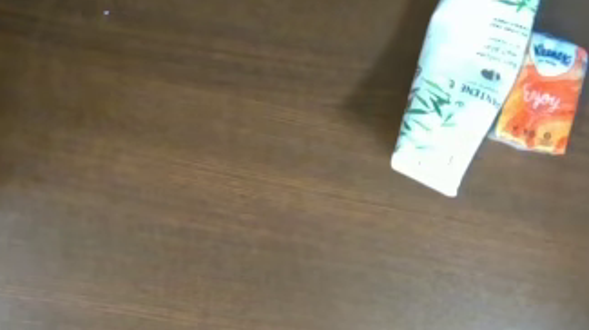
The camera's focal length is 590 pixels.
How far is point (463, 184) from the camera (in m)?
0.426
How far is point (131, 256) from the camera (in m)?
0.419
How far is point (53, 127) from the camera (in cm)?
41.2
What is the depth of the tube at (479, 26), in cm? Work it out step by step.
Physical size ~ 6.3 cm
Edge pixels: (435, 12), (526, 42)
Apparent size = sqrt((526 - 435)**2 + (42 - 12)**2) = 96 px
Depth = focal length * physical size / apparent size = 590 * 6.3 / 96 = 38.7 cm
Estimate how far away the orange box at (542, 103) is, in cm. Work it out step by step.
Physical size ~ 7.8 cm
Edge pixels: (525, 148), (566, 42)
Apparent size = sqrt((566 - 525)**2 + (148 - 42)**2) = 114 px
Depth = focal length * physical size / apparent size = 590 * 7.8 / 114 = 40.4 cm
